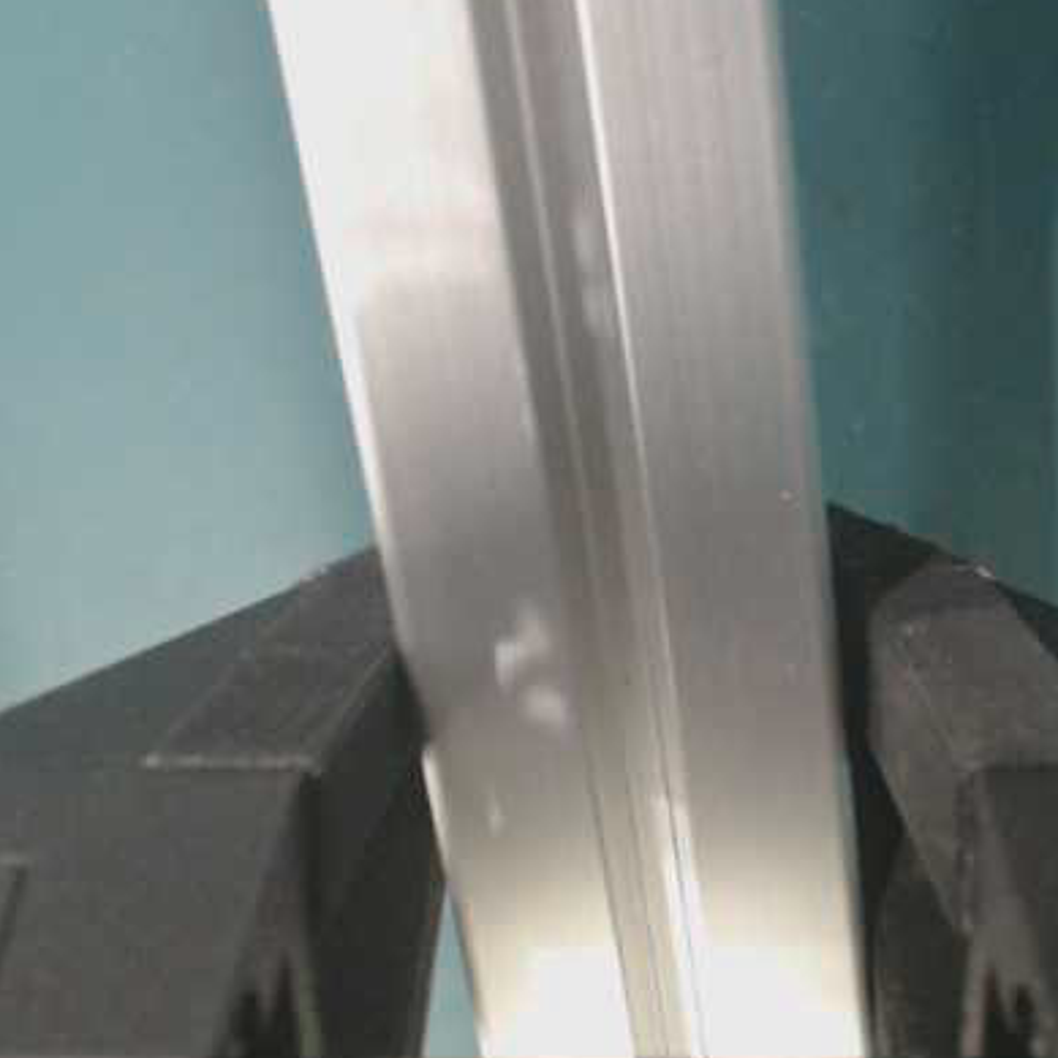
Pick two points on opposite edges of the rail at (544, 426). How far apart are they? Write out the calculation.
True span: about 2.9 cm
Endpoints: (361, 444), (810, 401)
Span in pixels = sqrt((810 - 361)^2 + (444 - 401)^2) = 451 px
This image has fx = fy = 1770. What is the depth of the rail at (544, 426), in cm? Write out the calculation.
Depth = focal length * true span / span in pixels = 1770 * 2.9 / 451 = 11.4 cm
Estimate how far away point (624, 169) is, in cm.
10.9
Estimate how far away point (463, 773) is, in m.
0.12
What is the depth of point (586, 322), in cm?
11.4
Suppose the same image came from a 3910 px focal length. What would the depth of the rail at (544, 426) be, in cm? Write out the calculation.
Depth = focal length * true span / span in pixels = 3910 * 2.9 / 451 = 25.1 cm
